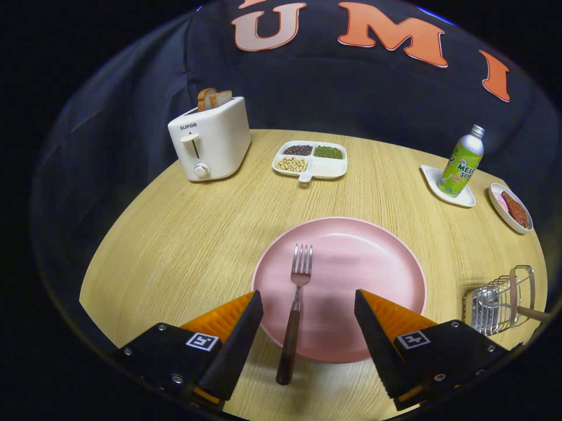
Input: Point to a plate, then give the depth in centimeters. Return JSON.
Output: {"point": [374, 258], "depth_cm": 21.7}
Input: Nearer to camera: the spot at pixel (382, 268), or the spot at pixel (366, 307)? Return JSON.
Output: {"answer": "spot at pixel (366, 307)"}
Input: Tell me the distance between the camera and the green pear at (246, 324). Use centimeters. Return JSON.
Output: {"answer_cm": null}
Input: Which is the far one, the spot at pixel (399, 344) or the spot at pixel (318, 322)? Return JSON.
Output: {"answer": "spot at pixel (318, 322)"}
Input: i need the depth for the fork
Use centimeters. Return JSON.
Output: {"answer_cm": 16.1}
